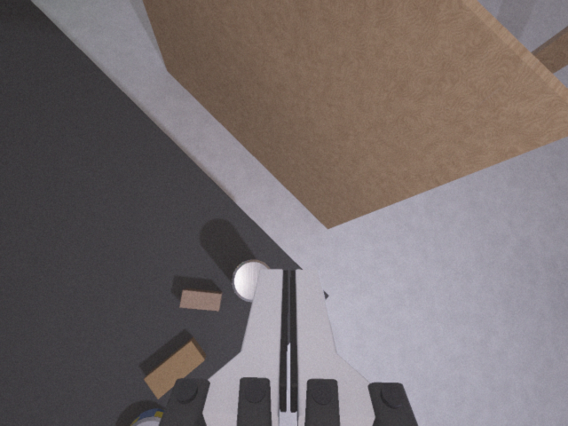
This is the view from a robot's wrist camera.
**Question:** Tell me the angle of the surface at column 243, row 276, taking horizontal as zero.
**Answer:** 0 degrees

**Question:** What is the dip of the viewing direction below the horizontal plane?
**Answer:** 75 degrees

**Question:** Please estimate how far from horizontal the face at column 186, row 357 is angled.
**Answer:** 0 degrees

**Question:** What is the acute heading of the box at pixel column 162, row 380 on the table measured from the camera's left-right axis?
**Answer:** 38 degrees

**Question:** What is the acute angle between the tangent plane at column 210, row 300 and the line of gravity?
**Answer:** 90 degrees

